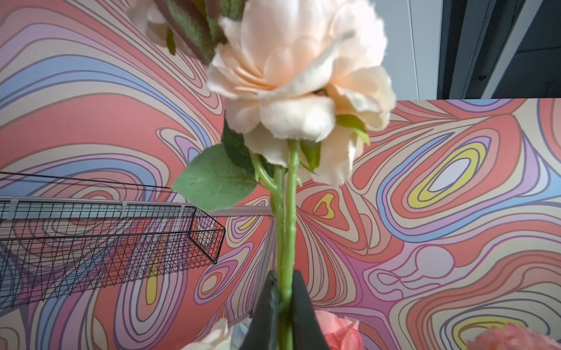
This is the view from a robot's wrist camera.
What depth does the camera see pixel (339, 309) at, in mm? 694
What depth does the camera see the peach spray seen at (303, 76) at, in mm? 64
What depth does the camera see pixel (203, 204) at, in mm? 108
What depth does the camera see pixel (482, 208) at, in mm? 519
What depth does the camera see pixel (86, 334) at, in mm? 460
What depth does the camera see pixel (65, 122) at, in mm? 383
